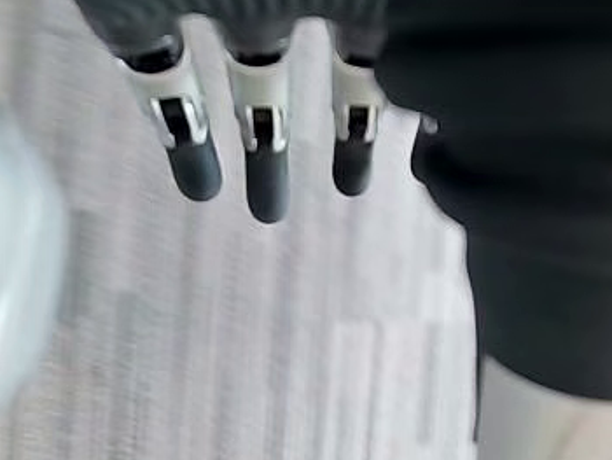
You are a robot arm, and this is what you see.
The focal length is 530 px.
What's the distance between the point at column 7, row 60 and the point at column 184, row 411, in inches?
Around 17 inches.
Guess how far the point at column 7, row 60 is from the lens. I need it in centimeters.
Around 55 centimeters.
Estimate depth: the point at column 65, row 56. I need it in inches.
Around 23 inches.
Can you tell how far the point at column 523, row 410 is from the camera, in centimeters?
Around 7 centimeters.
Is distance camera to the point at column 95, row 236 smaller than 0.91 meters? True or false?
True.
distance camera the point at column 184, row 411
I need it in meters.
Around 0.64 meters.
